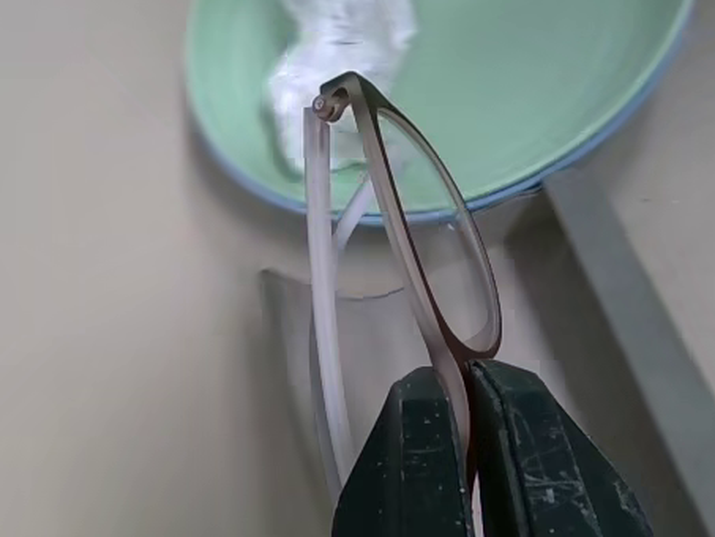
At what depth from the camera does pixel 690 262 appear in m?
0.186

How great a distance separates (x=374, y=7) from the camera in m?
0.261

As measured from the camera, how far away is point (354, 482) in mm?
70

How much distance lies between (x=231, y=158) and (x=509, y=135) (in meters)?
0.096

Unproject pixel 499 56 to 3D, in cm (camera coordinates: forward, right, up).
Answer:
(23.6, 5.3, 7.9)

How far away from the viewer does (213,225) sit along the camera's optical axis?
25.1 cm

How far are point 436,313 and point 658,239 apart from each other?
12.1cm

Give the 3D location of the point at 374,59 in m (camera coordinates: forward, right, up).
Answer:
(0.251, 0.007, 0.082)

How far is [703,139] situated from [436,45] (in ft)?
0.343

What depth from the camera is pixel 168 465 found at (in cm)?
21.5

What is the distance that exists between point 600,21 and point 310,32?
115 millimetres

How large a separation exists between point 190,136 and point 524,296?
16.1cm

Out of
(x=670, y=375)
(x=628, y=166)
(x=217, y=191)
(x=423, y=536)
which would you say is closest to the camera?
(x=423, y=536)

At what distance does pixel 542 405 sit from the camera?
7.8cm

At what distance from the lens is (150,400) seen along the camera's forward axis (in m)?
0.229

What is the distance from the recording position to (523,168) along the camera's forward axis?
0.196m

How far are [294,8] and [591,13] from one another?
0.122 m

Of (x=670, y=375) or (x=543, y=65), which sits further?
(x=543, y=65)

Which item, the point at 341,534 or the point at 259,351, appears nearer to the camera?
the point at 341,534

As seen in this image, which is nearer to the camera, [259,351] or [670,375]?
[670,375]

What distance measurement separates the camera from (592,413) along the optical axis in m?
0.177

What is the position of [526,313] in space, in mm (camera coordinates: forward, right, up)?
(194, 54, -14)

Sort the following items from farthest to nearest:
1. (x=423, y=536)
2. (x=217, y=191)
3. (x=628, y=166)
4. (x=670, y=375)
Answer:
(x=217, y=191) → (x=628, y=166) → (x=670, y=375) → (x=423, y=536)
